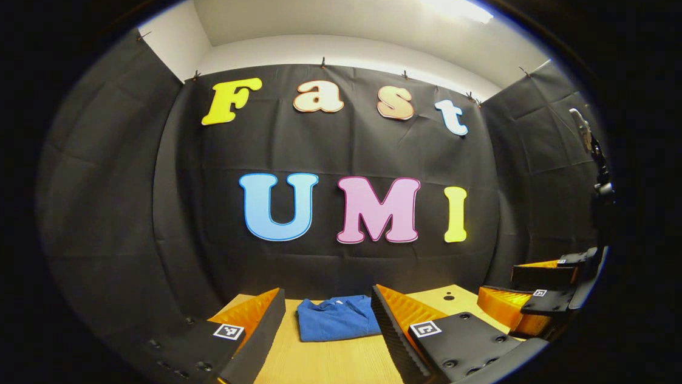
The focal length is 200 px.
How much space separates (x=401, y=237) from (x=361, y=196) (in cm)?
27.2

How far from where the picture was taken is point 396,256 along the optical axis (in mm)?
795

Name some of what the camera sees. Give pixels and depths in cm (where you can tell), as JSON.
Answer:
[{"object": "blue garment", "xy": [337, 318], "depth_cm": 53.0}, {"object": "wooden table", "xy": [325, 372]}]

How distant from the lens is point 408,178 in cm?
84.3

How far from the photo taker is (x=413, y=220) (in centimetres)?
82.1

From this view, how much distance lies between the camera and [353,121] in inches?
33.45

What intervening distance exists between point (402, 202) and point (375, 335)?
61.0 cm

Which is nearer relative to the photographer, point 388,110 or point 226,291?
point 226,291

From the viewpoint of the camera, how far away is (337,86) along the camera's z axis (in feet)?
2.859

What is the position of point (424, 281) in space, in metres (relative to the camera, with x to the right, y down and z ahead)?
(0.421, 0.481, 0.797)

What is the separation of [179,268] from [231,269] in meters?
0.288

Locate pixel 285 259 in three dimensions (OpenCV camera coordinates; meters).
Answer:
(-0.231, 0.323, 0.747)

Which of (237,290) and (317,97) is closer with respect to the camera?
(237,290)

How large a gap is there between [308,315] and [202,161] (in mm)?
873

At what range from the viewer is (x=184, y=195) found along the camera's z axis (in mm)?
699

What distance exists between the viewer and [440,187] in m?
0.863

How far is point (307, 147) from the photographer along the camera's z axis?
806mm
